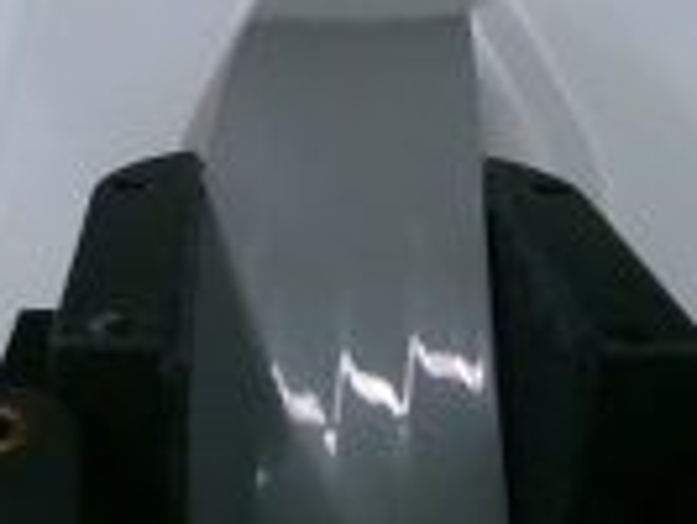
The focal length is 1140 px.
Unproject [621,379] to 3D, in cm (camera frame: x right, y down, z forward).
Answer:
(1.7, 0.7, 7.4)

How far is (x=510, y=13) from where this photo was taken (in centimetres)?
16.9

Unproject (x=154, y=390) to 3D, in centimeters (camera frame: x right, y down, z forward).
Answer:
(-1.3, 0.8, 7.3)

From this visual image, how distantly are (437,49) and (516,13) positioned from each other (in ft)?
0.222

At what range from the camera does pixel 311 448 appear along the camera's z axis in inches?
3.27

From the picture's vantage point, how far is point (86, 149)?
153 millimetres

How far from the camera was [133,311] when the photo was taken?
76 millimetres

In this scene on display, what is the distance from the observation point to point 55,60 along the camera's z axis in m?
0.160

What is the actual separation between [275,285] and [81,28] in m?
0.090

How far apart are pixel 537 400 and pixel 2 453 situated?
1.45 inches

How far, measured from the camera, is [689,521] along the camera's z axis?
75 mm

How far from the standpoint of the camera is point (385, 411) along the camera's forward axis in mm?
84

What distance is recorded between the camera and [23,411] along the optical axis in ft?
0.231

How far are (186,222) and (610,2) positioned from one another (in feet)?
0.345

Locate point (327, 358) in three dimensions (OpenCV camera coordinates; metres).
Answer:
(-0.002, 0.007, 0.085)

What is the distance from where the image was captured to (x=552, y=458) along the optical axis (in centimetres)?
8.0

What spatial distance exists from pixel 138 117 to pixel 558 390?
9.4 cm
